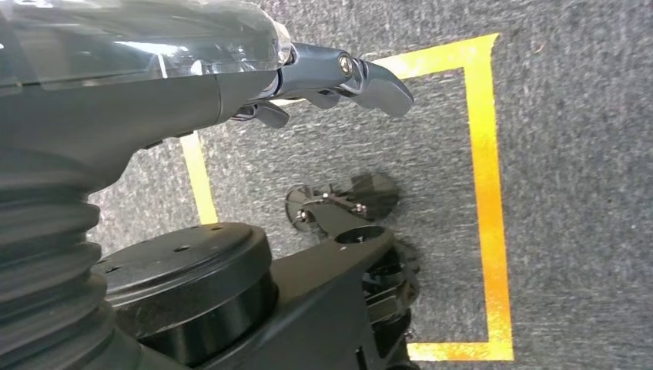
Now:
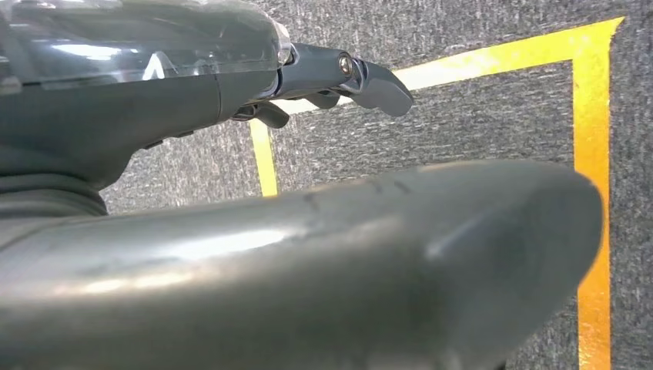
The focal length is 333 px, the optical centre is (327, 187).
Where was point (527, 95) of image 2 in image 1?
[432, 97]
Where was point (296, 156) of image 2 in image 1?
[227, 160]
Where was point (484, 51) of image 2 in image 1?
[394, 58]
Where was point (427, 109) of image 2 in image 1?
[349, 111]
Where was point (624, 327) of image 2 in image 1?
[518, 290]
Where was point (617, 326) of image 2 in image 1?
[513, 290]
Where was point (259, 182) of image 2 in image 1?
[192, 188]
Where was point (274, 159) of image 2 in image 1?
[206, 164]
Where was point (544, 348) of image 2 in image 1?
[460, 317]
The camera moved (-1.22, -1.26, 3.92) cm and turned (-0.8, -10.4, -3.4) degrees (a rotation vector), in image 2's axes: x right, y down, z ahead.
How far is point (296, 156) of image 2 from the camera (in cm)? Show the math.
Match in image 1: (227, 160)
Lens distortion: small
Corrected for the turn = (227, 160) rotated by (0.8, 10.4, 3.4) degrees = (292, 152)
Disparity in x = 292 - 296 = -4 px, too small to triangulate
Estimated depth ~ 77.3 cm
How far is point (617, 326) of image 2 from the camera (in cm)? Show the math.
Match in image 1: (513, 290)
Lens distortion: small
Corrected for the turn = (513, 290) rotated by (0.8, 10.4, 3.4) degrees = (593, 312)
Disparity in x = 593 - 617 = -24 px
Pixels from centre = 593 - 327 = 266 px
Depth = (focal length * move right - pixels from centre * move ahead) / disparity = (333 * (-1.22) - 266 * 3.92) / (-24) = (-406.26 - 1042.72) / (-24) = -1448.98 / (-24) = 60.4 cm
